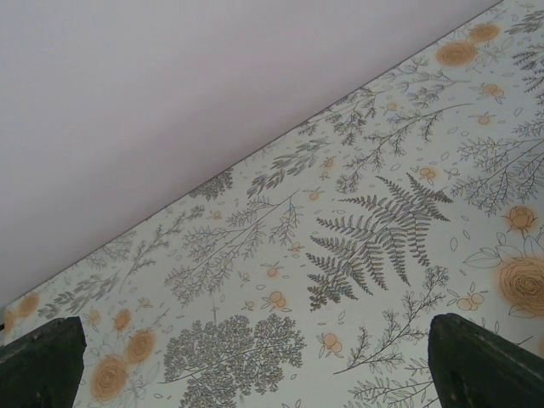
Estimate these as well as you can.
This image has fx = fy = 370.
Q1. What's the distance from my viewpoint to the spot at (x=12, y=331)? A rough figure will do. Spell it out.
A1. Four hundred one millimetres

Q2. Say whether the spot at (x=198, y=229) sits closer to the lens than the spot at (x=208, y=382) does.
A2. No

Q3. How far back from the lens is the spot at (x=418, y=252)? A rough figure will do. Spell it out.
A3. Three hundred sixteen millimetres

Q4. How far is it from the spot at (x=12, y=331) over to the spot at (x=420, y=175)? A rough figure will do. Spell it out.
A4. Four hundred seventy-four millimetres

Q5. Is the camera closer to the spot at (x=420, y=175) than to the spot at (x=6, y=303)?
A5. Yes

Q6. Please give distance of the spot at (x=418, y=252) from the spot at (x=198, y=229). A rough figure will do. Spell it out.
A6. Two hundred eighteen millimetres

